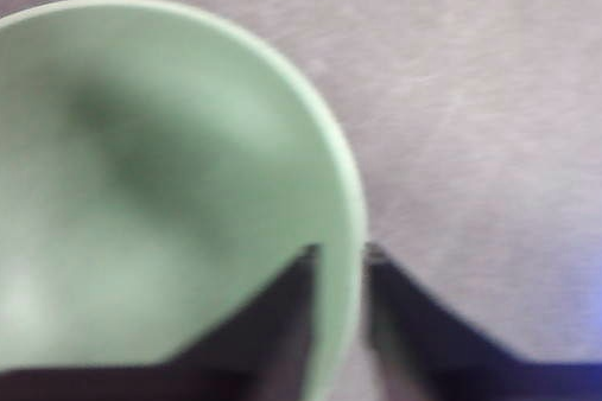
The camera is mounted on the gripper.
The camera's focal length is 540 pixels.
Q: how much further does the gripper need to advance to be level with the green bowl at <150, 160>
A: About 101 mm.
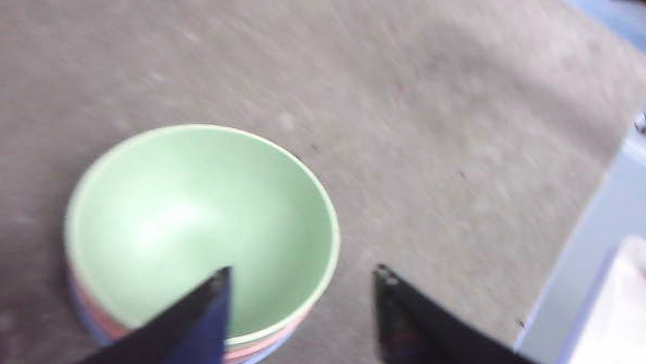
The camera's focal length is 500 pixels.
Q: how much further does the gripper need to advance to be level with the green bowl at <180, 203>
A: About 219 mm.
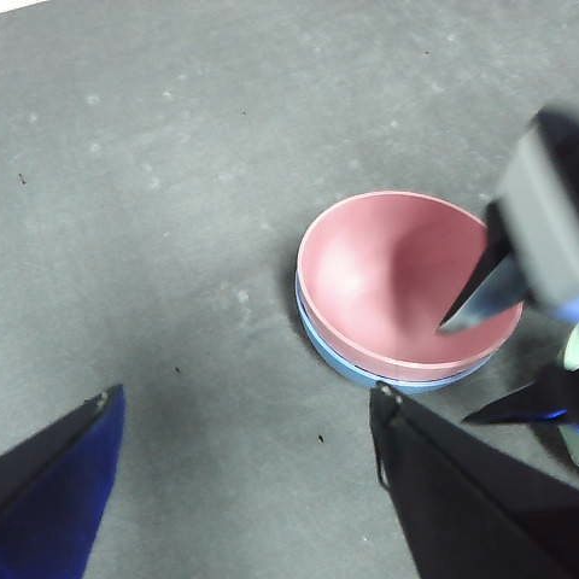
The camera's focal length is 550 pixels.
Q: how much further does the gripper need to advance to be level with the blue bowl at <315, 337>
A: About 245 mm.
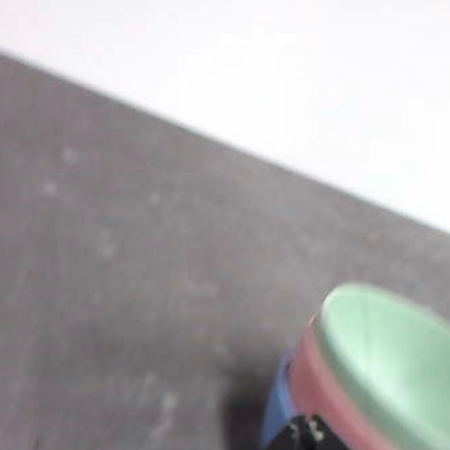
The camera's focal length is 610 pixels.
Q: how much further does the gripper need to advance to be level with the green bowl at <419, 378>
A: About 242 mm.
